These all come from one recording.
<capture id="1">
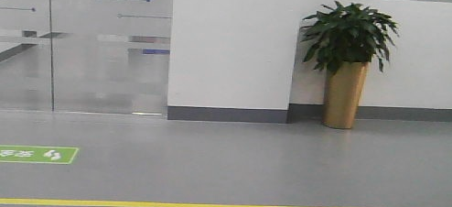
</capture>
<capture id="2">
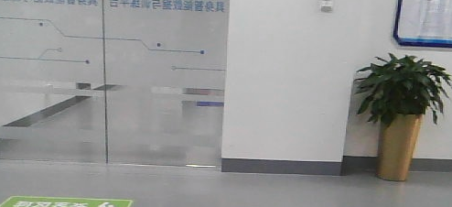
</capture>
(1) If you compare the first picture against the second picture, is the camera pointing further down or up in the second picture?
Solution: Up.
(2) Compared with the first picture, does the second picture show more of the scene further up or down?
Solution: Up.
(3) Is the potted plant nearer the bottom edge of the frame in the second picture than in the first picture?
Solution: Yes.
